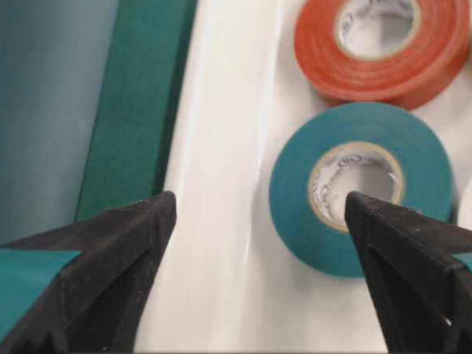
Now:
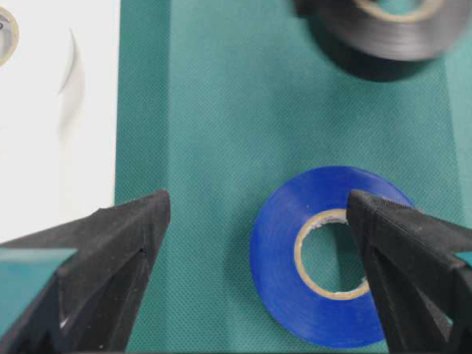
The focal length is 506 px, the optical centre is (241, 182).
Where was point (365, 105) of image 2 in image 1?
out of view
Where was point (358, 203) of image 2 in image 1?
on the gripper
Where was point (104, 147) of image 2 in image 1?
out of view
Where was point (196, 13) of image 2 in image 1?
out of view
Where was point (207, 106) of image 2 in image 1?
out of view
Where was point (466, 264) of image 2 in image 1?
on the gripper
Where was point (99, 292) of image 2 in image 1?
on the gripper
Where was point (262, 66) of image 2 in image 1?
out of view
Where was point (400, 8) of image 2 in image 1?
out of view
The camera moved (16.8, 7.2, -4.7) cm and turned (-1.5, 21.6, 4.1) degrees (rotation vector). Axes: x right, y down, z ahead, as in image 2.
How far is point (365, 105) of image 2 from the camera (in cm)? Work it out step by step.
Same point in image 1: out of view, so can't triangulate
Estimated depth: about 24.4 cm
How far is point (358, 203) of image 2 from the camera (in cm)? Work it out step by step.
Same point in image 1: it moves with the camera, so can't triangulate
Estimated depth: about 15.1 cm
